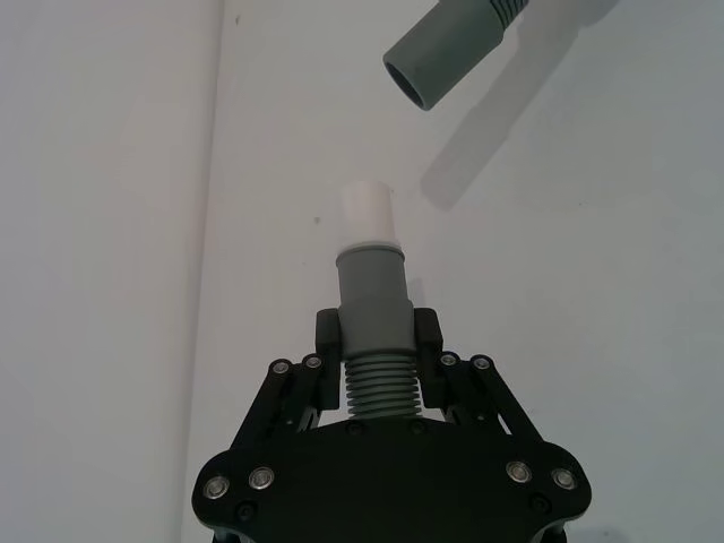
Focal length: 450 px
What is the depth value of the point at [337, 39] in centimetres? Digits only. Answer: 29.9
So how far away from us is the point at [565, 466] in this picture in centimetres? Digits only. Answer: 8.9
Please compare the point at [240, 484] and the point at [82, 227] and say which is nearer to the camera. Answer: point at [240, 484]
